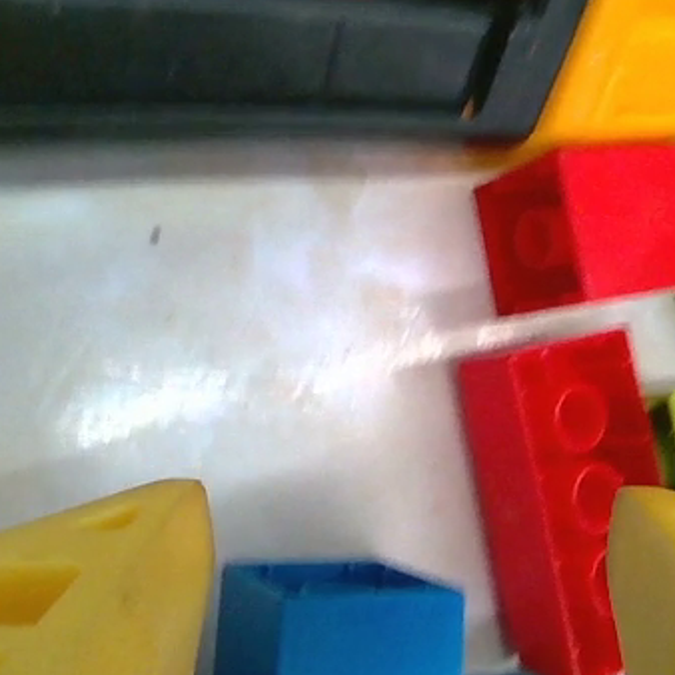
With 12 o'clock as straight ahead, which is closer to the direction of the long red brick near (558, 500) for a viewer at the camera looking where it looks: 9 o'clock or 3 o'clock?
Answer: 3 o'clock
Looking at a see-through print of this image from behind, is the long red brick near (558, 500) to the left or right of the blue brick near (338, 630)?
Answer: Left
